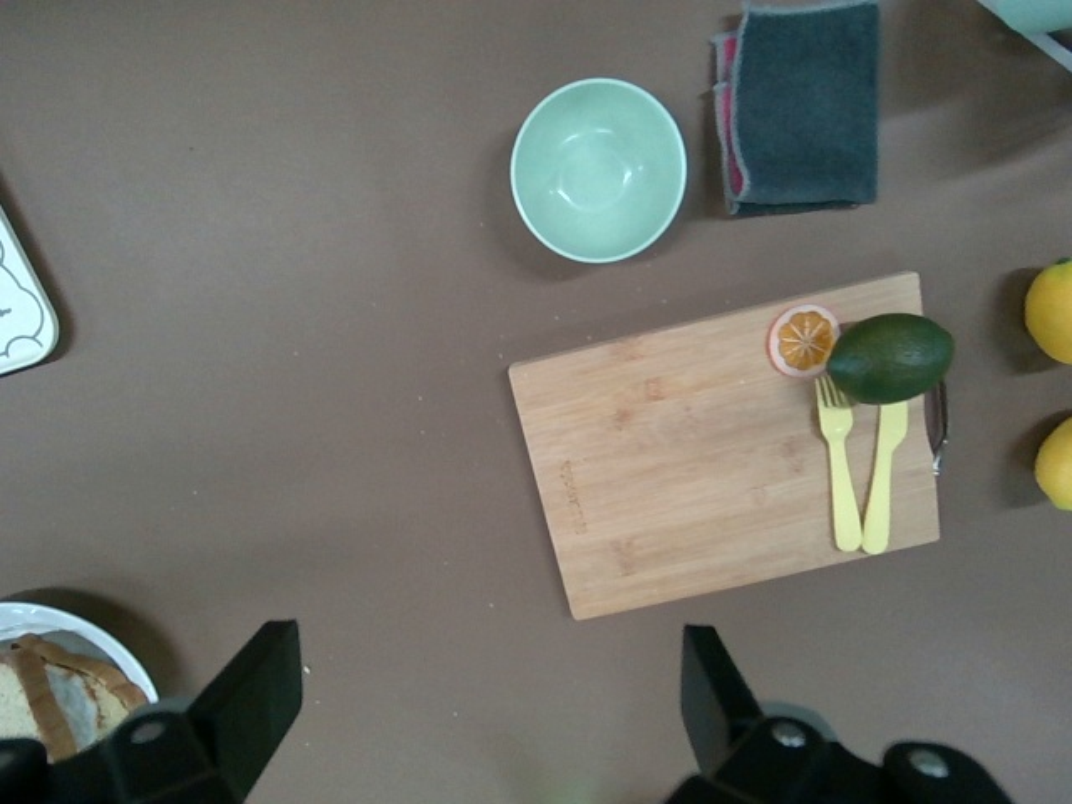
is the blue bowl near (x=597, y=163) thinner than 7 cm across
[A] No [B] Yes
A

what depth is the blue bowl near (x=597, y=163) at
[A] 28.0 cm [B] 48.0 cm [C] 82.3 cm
B

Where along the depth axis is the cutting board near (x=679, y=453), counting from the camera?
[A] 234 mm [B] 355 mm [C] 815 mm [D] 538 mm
D

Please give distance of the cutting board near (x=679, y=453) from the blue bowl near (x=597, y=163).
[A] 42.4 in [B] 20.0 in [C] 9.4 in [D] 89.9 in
C

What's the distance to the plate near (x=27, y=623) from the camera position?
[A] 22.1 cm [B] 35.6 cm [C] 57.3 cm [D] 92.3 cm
C

